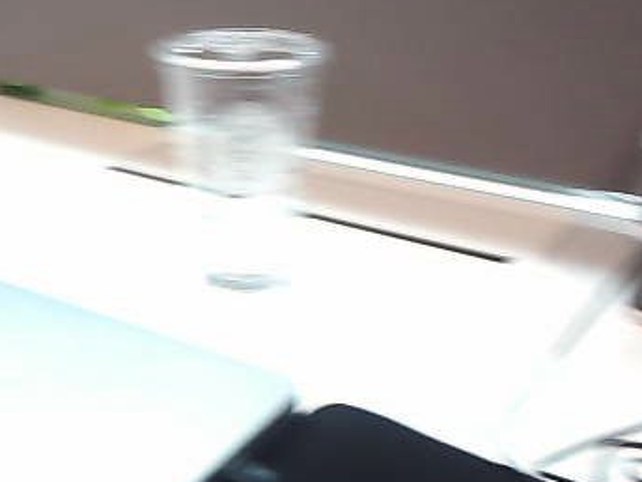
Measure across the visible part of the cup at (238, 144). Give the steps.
Real size: about 15.0 cm
Opposite edges: (238, 28), (238, 288)
Size in pixels = 288 - 28 = 260 px
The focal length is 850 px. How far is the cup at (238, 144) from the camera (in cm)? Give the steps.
Distance = focal length * real size / size in pixels = 850 * 15.0 / 260 = 49.0 cm
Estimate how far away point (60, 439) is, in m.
0.360
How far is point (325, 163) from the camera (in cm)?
77.0
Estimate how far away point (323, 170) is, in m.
0.749
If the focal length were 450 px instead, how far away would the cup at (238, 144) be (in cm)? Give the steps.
Distance = focal length * real size / size in pixels = 450 * 15.0 / 260 = 26.0 cm
